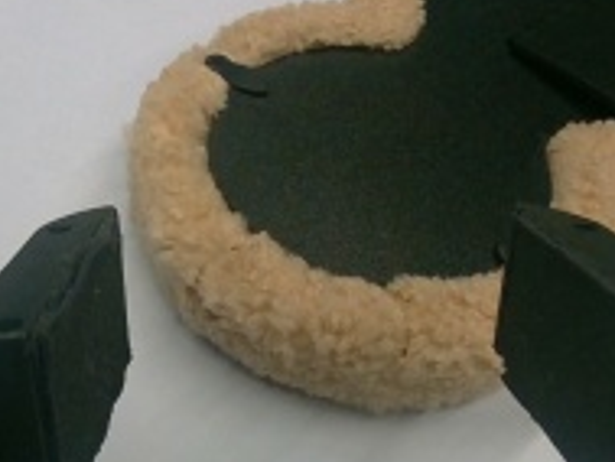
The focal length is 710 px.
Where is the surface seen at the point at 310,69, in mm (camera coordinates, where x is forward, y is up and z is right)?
(209, 46, 1)

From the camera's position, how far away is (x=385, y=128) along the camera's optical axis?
19.5 centimetres

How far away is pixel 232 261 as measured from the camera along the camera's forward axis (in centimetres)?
15.8

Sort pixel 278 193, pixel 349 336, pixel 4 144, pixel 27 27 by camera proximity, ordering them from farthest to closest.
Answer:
1. pixel 27 27
2. pixel 4 144
3. pixel 278 193
4. pixel 349 336

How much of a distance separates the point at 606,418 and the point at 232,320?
8.8 centimetres

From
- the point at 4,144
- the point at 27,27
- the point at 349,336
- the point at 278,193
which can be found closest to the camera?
the point at 349,336

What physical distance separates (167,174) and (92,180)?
0.153ft

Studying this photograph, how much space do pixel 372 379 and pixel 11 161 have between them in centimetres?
13.0

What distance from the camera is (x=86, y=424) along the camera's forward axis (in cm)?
8.5

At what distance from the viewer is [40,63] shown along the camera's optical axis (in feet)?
0.80

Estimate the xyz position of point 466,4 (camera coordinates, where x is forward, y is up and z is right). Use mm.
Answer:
(239, 73, 51)

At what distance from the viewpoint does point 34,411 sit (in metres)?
0.07

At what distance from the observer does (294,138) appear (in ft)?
0.62

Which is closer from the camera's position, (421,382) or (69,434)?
(69,434)

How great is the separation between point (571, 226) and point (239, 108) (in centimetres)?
11.4

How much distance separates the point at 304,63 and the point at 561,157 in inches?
3.00

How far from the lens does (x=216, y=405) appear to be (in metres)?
0.16

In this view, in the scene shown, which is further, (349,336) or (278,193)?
(278,193)

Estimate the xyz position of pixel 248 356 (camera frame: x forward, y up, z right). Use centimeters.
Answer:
(15.9, -2.9, -1.3)

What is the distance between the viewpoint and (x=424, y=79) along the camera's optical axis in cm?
21.1

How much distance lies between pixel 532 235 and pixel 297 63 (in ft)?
0.41

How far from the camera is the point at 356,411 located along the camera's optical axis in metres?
0.17

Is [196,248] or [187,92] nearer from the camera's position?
[196,248]
